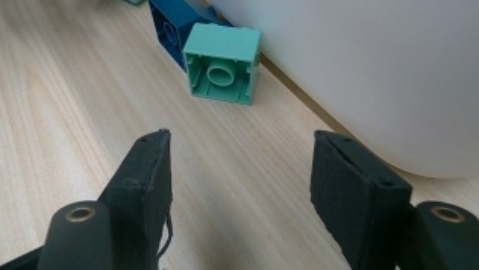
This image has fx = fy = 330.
the mint-green square brick at (222, 46), width

About 3.2 cm.

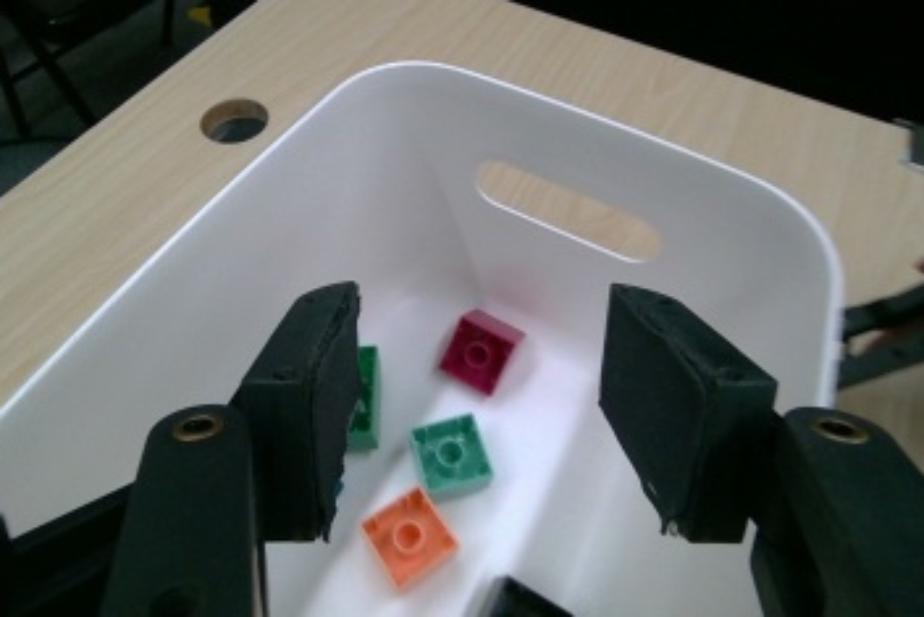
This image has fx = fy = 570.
the green square plastic brick at (450, 450), width

About 3.2 cm.

